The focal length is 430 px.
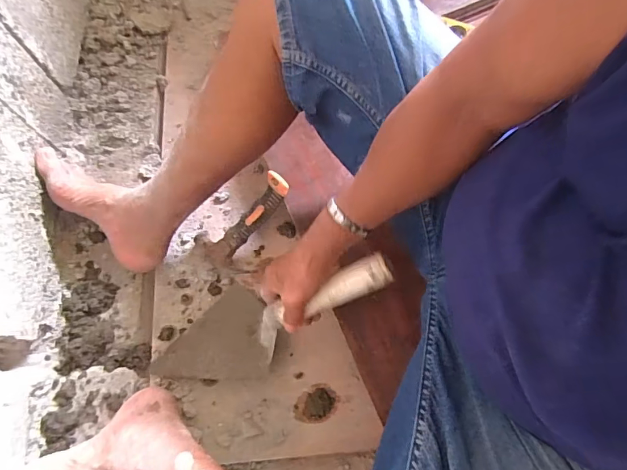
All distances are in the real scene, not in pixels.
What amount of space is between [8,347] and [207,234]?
0.921ft

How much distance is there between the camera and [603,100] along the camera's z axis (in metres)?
0.214

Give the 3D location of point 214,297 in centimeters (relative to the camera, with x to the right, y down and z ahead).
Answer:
(-14.3, 9.0, 64.0)

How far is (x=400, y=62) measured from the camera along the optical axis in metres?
0.411

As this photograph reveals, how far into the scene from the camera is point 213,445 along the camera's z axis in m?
0.577

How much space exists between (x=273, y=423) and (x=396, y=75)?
0.459 metres

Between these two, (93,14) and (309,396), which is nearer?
(309,396)

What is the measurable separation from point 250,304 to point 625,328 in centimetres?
45.5

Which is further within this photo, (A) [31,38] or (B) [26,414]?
(A) [31,38]

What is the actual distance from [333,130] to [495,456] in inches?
14.22

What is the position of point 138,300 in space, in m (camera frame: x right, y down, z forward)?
(-0.251, 0.094, 0.639)

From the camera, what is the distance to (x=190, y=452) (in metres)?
0.498

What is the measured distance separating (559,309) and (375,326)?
1.040ft

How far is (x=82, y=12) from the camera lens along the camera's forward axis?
30.00 inches

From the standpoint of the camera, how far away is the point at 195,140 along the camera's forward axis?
52.7 cm

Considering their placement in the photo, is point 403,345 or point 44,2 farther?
point 44,2

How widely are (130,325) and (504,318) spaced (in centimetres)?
52.5

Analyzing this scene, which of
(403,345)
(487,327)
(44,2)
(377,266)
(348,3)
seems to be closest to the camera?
(487,327)

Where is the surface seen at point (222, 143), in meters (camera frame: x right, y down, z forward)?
(-0.107, -0.109, 0.522)

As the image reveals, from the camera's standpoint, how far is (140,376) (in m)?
0.624

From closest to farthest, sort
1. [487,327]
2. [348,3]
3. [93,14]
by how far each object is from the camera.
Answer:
[487,327]
[348,3]
[93,14]

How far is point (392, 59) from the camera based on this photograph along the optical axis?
41.1cm

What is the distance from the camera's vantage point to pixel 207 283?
25.38 inches
